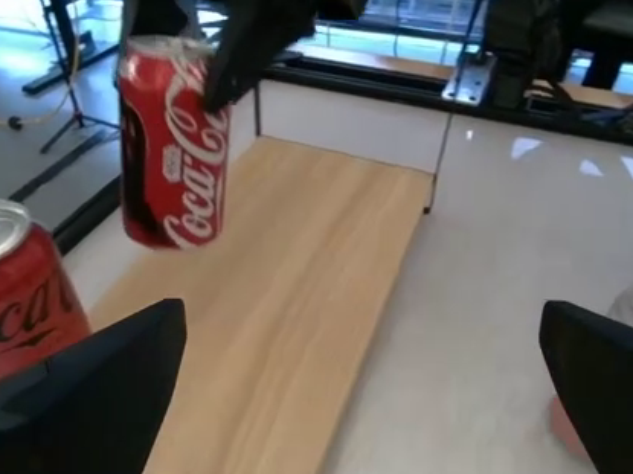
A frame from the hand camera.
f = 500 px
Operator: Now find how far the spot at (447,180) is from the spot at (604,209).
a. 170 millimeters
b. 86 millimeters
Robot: a
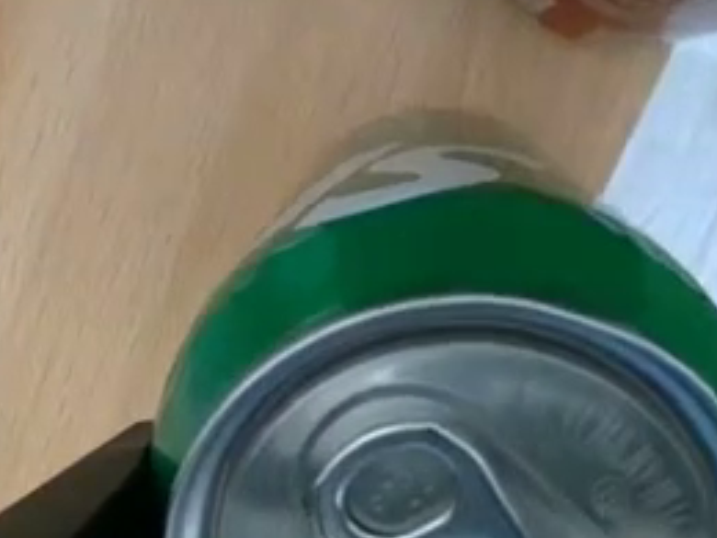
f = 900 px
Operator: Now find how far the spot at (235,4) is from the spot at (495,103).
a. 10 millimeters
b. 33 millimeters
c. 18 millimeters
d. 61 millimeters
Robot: d
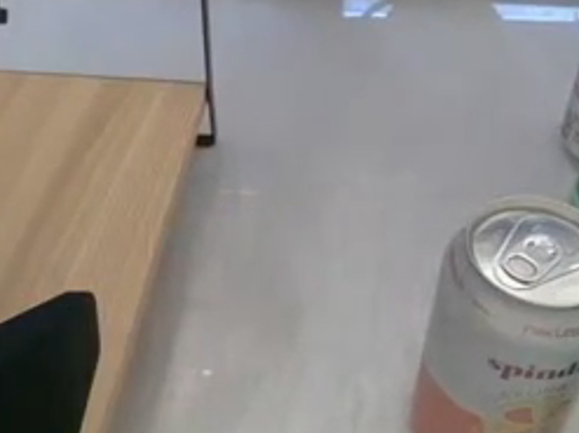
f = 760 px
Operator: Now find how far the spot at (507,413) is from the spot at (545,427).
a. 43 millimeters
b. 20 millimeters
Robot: b
